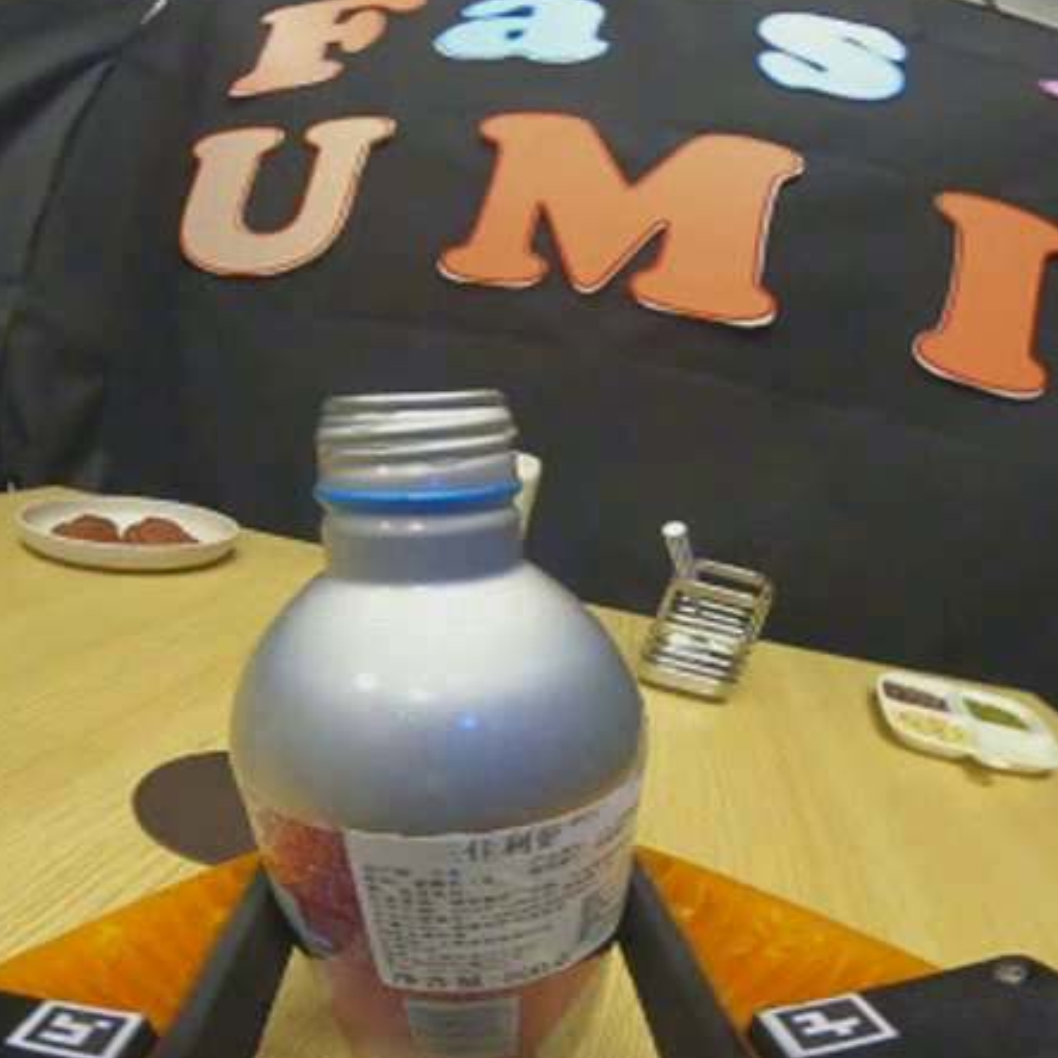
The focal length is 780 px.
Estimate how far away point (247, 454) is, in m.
1.08
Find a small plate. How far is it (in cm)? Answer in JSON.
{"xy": [106, 555], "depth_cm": 67.5}
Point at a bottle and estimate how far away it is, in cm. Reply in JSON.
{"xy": [435, 722], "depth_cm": 9.8}
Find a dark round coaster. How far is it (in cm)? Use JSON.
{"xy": [189, 813], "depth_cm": 33.4}
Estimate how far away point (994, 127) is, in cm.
61.4
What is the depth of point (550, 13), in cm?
76.0
